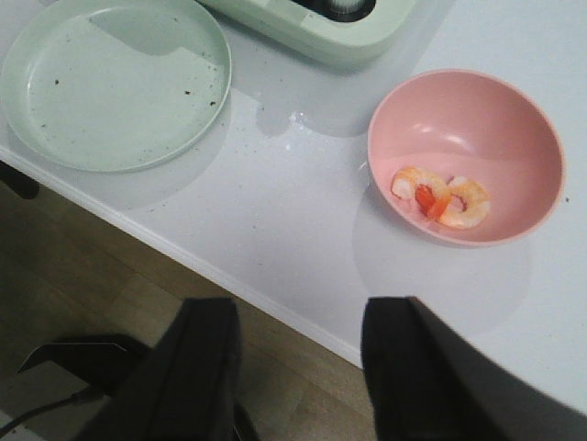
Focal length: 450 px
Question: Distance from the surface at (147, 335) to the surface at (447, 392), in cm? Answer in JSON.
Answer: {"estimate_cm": 110.2}

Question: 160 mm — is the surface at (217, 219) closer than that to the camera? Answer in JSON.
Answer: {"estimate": false}

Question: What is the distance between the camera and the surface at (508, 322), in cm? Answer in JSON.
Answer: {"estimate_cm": 33.0}

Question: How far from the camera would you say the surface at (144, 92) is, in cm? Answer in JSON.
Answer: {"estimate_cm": 38.4}

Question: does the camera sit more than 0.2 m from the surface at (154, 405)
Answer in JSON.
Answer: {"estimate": false}

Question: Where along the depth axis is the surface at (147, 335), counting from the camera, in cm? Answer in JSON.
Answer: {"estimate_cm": 108.1}

